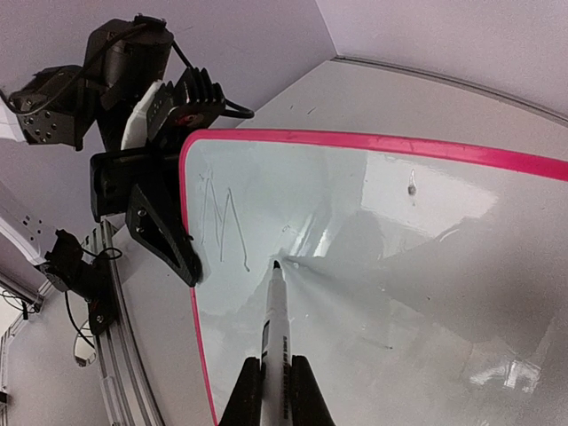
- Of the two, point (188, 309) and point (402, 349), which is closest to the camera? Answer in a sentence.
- In the comparison between point (188, 309) and point (402, 349), the closer to the camera is point (402, 349).
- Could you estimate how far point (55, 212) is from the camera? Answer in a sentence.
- The picture puts point (55, 212) at a depth of 57.6 cm.
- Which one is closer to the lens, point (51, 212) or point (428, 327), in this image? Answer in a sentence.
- Of point (51, 212) and point (428, 327), nearest the camera position is point (428, 327).
